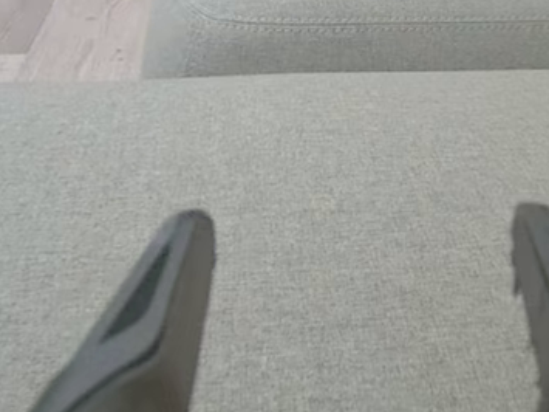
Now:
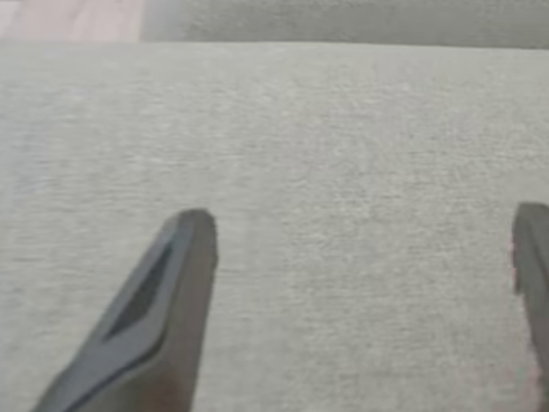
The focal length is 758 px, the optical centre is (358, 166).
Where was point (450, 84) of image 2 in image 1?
[409, 101]
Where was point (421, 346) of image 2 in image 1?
[375, 304]
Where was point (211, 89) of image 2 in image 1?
[202, 114]
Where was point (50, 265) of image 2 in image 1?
[72, 256]
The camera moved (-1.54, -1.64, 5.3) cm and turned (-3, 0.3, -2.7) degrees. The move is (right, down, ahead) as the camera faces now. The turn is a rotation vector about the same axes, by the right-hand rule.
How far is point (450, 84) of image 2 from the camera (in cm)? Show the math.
Match in image 1: (409, 101)
Lens distortion: small
Corrected for the turn = (409, 101) rotated by (3, -0.3, 2.7) degrees = (409, 63)
Disparity in x = 409 - 450 = -41 px
Pixels from centre = 409 - 358 = 51 px
Depth = (focal length * move right - pixels from centre * move ahead) / disparity = (758 * (-1.54) - 51 * 5.3) / (-41) = (-1167.32 - 270.3) / (-41) = -1437.62 / (-41) = 35.1 cm
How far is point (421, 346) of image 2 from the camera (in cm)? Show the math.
Match in image 1: (375, 304)
Lens distortion: small
Corrected for the turn = (375, 304) rotated by (3, -0.3, 2.7) degrees = (365, 264)
Disparity in y = 264 - 346 = -82 px
Pixels from centre = 264 - 166 = 98 px
Depth = (focal length * move down - pixels from centre * move ahead) / disparity = (758 * (-1.64) - 98 * 5.3) / (-82) = (-1243.12 - 519.4) / (-82) = -1762.52 / (-82) = 21.5 cm
